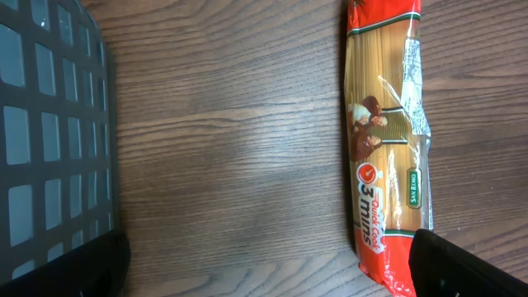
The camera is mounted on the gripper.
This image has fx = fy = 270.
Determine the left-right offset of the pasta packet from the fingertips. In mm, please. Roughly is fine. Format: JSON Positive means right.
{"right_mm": 105}

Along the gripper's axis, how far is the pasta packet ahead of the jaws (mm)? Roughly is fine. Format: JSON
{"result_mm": 137}

